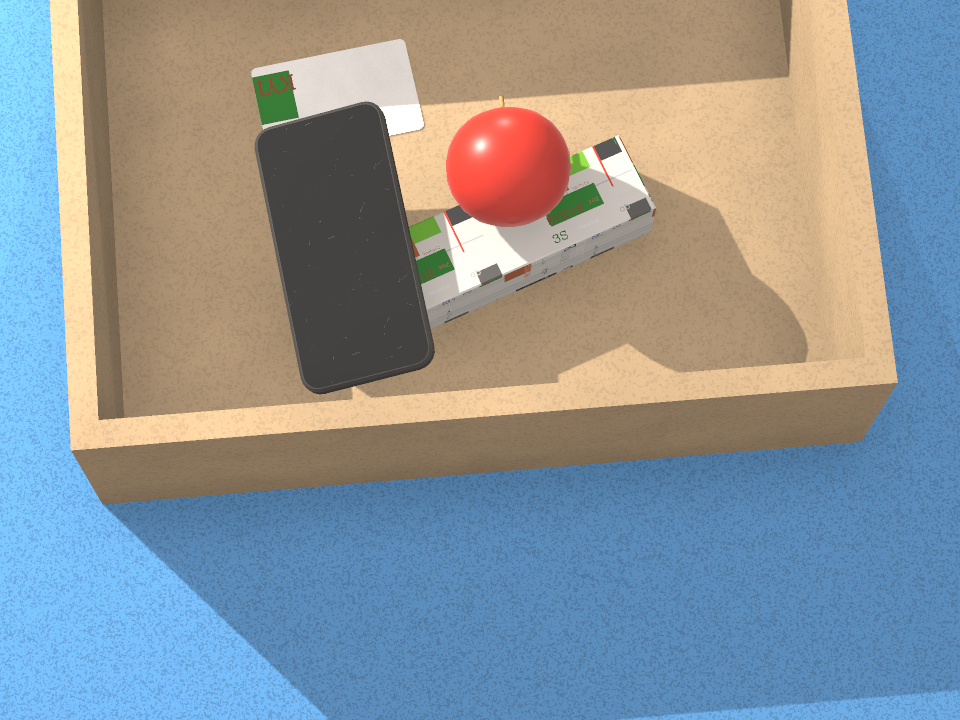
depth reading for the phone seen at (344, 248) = 136 centimeters
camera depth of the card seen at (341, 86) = 144 centimeters
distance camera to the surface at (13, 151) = 143 centimeters
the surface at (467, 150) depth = 133 centimeters
